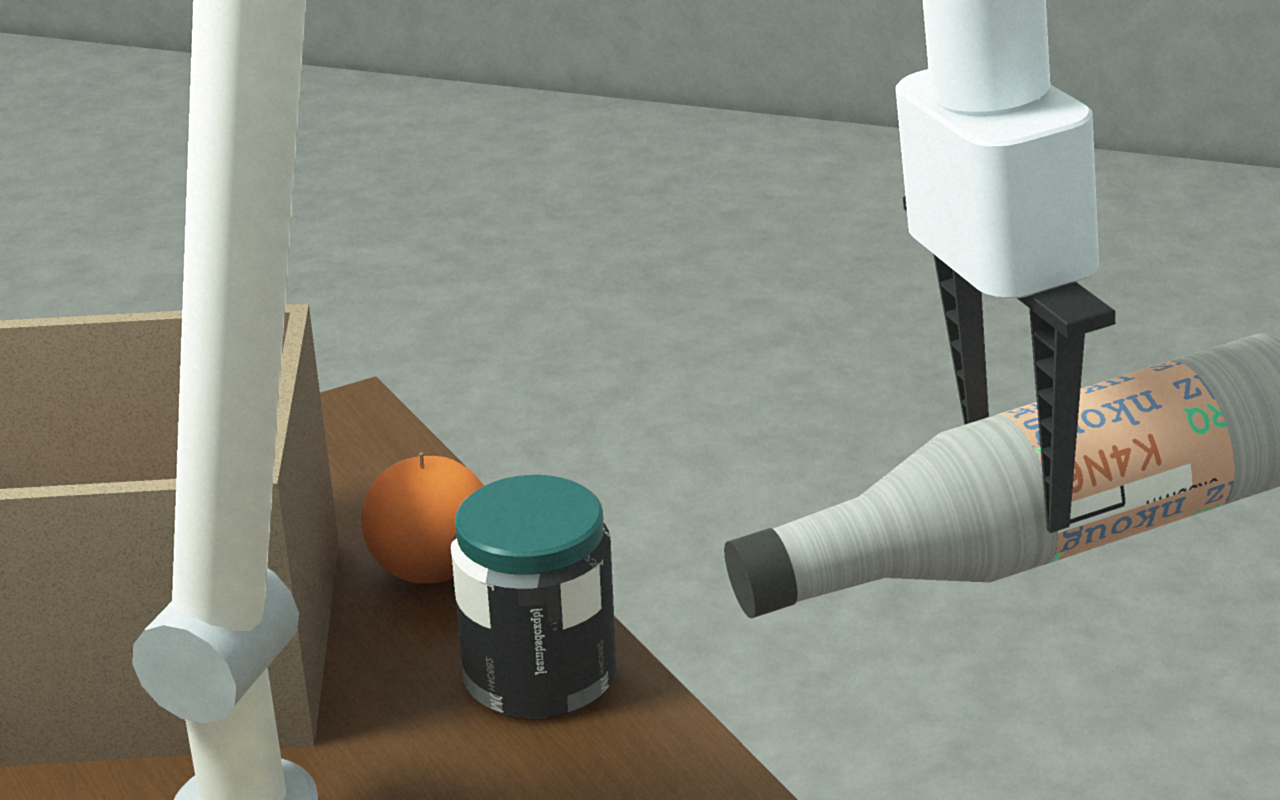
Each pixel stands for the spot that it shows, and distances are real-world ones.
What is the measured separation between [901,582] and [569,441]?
0.610 meters

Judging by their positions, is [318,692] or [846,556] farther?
[318,692]

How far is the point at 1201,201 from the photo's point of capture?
381.8 cm

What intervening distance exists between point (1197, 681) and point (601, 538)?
166.0 cm

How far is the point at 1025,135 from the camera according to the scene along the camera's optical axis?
67.3cm

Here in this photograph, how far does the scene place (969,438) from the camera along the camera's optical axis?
2.509 ft

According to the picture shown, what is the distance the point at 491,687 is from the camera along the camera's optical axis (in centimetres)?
112.2

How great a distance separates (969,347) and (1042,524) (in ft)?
0.249

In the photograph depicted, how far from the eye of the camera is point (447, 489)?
1.213 meters

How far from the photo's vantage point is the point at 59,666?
3.541ft

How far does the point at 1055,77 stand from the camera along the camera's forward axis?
4.007m

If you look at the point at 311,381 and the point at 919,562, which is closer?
the point at 919,562

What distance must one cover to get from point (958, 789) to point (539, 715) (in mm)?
1389

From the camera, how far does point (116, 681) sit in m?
1.086

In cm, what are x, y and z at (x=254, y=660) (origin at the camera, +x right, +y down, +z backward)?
(-18.1, 12.2, -96.1)

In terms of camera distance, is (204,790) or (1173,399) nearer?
(1173,399)

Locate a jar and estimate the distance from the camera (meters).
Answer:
(534,596), 1.083 meters

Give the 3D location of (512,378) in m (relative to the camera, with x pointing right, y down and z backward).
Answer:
(-0.206, -0.035, -3.310)
